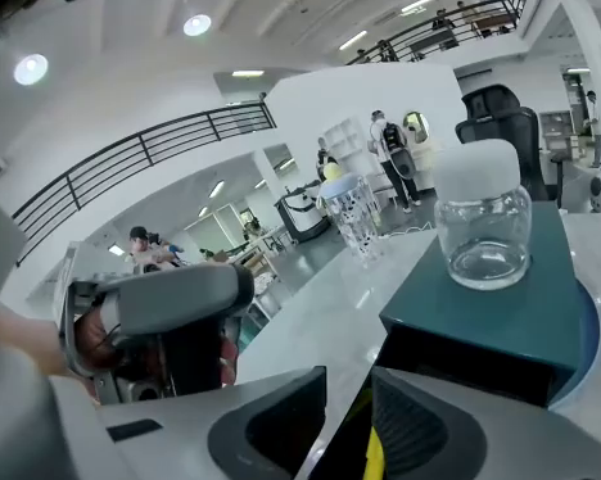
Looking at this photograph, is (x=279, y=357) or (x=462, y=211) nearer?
(x=462, y=211)

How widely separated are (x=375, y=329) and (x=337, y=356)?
0.073 m

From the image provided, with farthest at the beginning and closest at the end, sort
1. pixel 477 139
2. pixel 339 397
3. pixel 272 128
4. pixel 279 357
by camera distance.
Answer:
pixel 272 128, pixel 477 139, pixel 279 357, pixel 339 397

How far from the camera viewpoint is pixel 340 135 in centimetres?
380.6

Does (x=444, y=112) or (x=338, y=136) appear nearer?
(x=444, y=112)

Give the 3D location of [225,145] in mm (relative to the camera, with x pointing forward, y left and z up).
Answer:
(4263, 1712, 2114)

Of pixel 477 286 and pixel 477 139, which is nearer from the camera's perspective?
pixel 477 286

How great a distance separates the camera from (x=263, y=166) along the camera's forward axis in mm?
4766

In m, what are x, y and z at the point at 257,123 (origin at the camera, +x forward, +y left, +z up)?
(4.898, 1.192, 3.018)

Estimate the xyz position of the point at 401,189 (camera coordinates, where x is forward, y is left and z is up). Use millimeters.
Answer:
(2843, -1578, 872)

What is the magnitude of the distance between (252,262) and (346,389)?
4.913 ft

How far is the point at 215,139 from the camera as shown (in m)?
4.325

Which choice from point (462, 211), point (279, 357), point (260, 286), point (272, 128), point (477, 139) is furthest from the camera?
point (272, 128)

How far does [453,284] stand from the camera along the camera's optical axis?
0.429 ft

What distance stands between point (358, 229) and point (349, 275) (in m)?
0.129

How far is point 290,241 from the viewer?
4.895m

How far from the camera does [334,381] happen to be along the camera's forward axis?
0.214 meters

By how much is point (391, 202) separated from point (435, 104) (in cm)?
202.0

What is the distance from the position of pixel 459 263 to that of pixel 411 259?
274 millimetres

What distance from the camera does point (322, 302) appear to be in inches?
16.18

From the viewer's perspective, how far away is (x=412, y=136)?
294.6cm

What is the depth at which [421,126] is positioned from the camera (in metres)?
2.772

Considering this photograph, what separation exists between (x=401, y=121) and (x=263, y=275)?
3.418 m
